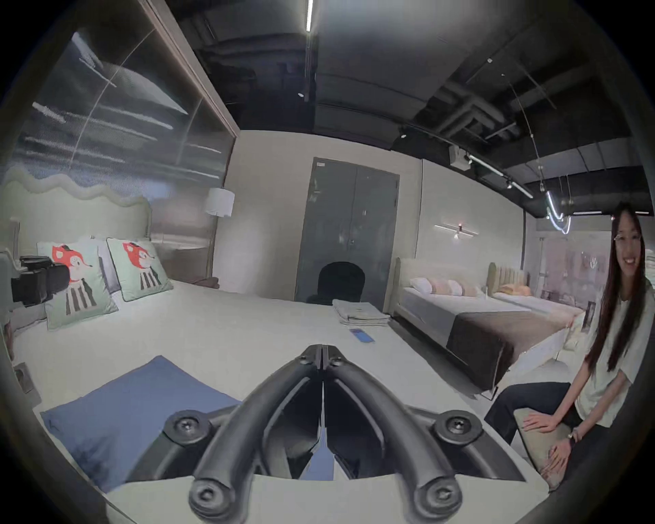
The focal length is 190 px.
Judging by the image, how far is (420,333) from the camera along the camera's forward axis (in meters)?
2.058

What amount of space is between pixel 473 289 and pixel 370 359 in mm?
2929

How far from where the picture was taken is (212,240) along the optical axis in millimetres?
2595

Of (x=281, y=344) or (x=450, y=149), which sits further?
(x=450, y=149)

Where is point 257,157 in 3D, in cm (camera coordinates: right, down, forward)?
(-112.8, -169.7, 268.1)

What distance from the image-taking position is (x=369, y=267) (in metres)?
3.000

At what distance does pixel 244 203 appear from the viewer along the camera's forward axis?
271.8 centimetres

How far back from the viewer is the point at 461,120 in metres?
2.199

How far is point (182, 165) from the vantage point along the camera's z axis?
1.563 m

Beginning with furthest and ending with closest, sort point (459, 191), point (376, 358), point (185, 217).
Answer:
point (459, 191)
point (185, 217)
point (376, 358)

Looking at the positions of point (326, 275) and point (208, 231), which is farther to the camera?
point (208, 231)

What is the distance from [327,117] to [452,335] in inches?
122.60

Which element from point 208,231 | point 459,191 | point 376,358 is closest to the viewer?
point 376,358

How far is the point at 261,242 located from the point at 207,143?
1.647 meters

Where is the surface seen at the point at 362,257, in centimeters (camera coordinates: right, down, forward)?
(54.1, -8.9, 297.3)

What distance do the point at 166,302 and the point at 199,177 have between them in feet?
6.188

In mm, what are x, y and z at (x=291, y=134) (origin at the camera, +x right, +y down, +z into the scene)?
(-584, -2111, 2696)

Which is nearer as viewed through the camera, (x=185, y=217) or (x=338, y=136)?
(x=185, y=217)

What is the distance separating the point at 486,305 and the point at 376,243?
1867mm

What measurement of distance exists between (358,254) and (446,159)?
266.0 cm

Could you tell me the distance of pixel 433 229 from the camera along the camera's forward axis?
3.027 metres

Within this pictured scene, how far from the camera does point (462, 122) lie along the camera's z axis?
2202 mm

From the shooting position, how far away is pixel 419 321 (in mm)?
2102
